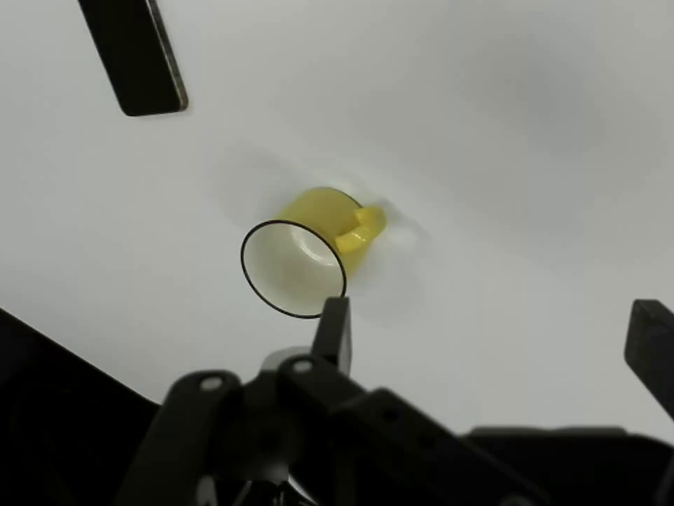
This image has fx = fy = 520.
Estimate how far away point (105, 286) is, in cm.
65.6
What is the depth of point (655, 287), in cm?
44.1
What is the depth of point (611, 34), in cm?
35.6
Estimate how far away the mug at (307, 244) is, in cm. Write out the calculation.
Physical size ≈ 12.0 cm
Edge pixels: (271, 306), (339, 191)
Size in the image = √((339 − 271)² + (306 − 191)²) = 134 px
Depth = focal length × physical size / size in the image = 520 × 12.0 / 134 = 46.6 cm
